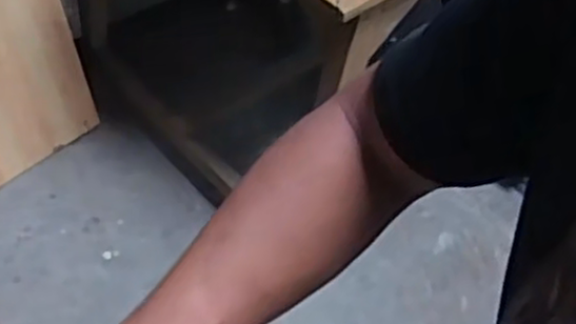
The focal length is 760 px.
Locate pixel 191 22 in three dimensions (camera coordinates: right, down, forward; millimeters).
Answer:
(-275, -397, 2132)

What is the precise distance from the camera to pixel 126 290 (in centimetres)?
162.2

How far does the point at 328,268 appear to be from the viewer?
49.8cm

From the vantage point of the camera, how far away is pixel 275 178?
0.490m

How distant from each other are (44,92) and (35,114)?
2.28 inches

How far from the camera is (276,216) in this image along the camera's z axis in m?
0.481

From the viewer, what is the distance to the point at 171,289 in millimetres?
481

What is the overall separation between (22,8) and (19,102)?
21.9 centimetres

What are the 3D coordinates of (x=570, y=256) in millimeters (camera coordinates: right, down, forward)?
(114, 38, 341)

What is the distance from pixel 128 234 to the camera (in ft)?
5.593

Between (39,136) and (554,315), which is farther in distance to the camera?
(39,136)

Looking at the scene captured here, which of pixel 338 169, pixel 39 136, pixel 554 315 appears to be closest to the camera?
pixel 554 315

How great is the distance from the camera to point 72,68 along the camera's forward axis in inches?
67.82

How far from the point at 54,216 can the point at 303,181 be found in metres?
1.333

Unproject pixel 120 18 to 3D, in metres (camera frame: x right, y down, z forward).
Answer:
(-0.449, -0.386, 1.985)

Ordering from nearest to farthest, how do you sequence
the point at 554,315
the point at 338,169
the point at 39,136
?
the point at 554,315 → the point at 338,169 → the point at 39,136

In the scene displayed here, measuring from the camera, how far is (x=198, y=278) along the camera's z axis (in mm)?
478

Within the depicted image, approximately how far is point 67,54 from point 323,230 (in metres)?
1.366

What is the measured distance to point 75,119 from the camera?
69.86 inches

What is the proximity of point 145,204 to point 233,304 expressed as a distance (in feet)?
4.320

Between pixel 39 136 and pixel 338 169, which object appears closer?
pixel 338 169
